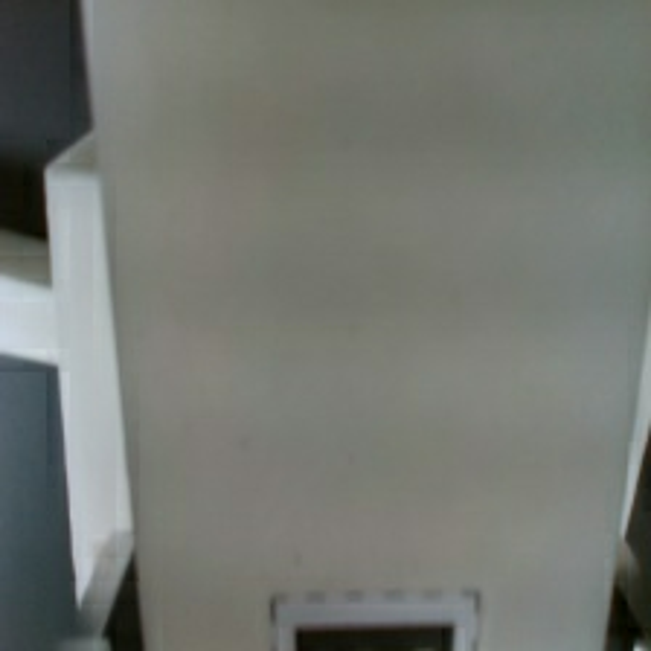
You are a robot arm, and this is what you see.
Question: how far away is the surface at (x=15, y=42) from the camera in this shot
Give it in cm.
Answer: That's 20.2 cm.

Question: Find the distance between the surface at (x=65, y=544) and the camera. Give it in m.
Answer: About 0.257 m from the camera.

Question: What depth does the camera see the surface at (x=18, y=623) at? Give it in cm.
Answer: Roughly 26.7 cm.

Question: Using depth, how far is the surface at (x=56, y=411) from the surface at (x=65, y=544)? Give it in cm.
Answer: The distance is about 4.7 cm.

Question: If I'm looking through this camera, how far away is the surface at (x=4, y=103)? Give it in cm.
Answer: Its depth is about 20.6 cm.

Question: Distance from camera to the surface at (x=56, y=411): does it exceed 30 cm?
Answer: Nope.

